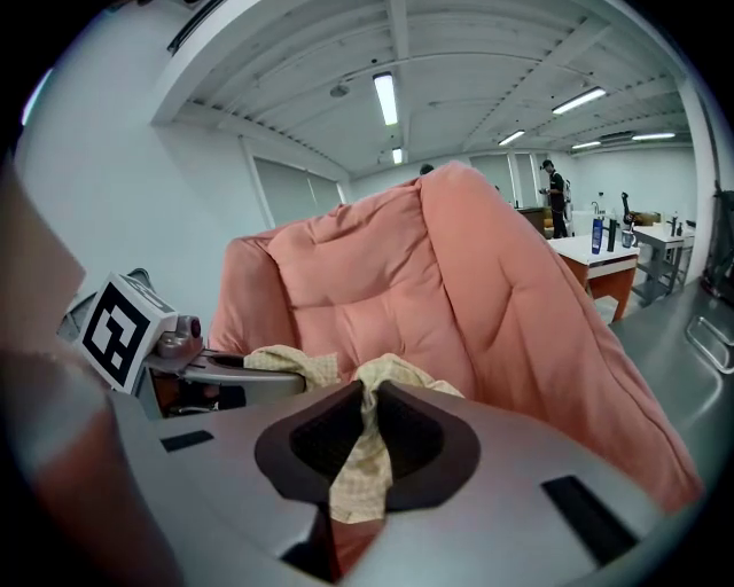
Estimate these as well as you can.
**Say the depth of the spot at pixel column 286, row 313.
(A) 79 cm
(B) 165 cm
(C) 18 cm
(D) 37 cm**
D

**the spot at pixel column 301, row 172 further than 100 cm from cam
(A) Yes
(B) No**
A

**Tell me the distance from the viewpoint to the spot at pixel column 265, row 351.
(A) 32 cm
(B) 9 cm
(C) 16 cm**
C

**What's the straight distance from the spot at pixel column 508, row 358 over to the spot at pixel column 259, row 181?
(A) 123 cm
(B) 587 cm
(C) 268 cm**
C

